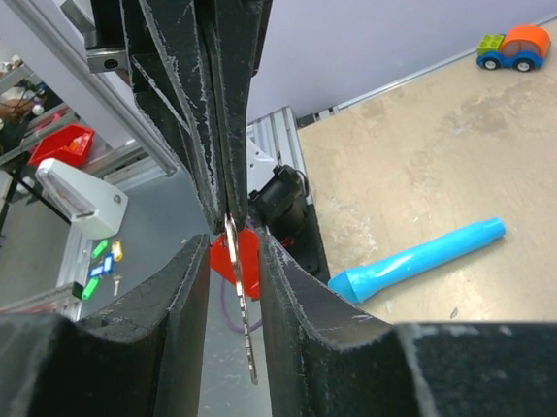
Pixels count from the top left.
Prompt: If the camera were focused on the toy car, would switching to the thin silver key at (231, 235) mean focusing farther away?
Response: no

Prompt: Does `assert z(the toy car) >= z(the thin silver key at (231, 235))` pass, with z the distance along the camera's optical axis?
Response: yes

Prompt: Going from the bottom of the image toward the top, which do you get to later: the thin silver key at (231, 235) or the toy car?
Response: the toy car

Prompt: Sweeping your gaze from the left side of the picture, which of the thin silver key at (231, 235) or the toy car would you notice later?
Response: the toy car

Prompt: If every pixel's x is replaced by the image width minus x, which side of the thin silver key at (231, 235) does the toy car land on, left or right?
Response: left

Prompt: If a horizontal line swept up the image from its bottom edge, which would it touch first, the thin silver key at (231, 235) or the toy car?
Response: the thin silver key

